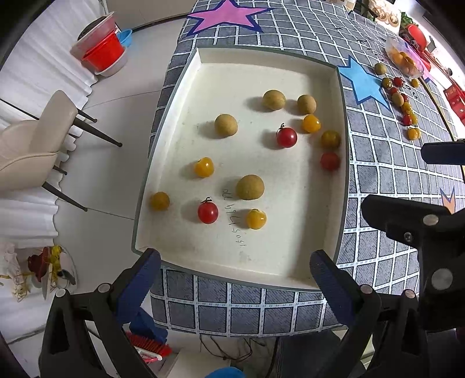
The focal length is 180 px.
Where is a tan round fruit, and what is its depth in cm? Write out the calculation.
Pixel: (250, 187)
Endpoints: (236, 187), (264, 187)
Size in pixels = 264 − 236 = 28 px
Real size ≈ 2.8 cm
Depth = focal length × real size ÷ size in pixels = 180 × 2.8 ÷ 28 = 18.0 cm
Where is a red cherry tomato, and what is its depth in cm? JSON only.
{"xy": [286, 137], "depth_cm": 17.9}
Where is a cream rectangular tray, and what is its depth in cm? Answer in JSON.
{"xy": [304, 198], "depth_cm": 19.0}
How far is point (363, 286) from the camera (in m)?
0.059
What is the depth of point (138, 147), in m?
0.833
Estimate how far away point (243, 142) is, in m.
0.202
